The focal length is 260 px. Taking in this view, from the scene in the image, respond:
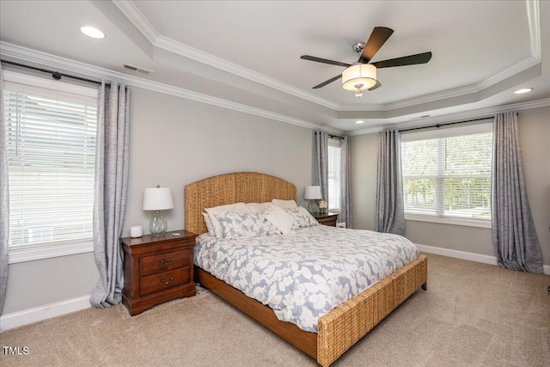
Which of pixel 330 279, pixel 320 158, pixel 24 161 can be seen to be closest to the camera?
pixel 330 279

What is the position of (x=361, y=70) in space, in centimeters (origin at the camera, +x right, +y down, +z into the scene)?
(78, -103, 231)

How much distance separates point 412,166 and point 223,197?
3.78 m

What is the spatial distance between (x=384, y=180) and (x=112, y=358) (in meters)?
4.97

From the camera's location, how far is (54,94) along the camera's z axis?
253cm

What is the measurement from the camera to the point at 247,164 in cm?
408

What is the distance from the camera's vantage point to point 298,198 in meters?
4.91

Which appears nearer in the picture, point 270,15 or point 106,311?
point 270,15

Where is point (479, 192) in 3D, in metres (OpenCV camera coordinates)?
(3.43, 0.16, 4.29)

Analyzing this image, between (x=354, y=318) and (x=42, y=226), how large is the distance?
296 cm

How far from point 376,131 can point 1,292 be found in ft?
19.5

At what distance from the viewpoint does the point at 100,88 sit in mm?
2686

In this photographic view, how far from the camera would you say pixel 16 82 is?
91.8 inches

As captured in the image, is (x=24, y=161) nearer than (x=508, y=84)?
Yes

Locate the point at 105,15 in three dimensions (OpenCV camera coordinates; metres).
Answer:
(-1.21, -1.21, 1.83)

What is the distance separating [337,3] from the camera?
2039mm

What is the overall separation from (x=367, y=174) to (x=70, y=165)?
5140 mm

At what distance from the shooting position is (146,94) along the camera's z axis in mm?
3061

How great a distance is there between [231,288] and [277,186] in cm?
217

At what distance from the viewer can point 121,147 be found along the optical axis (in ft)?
9.05

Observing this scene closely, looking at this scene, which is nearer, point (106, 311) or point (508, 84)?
point (106, 311)

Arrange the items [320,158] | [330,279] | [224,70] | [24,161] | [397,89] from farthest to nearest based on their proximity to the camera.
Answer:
[320,158]
[397,89]
[224,70]
[24,161]
[330,279]

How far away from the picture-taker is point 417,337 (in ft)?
7.14
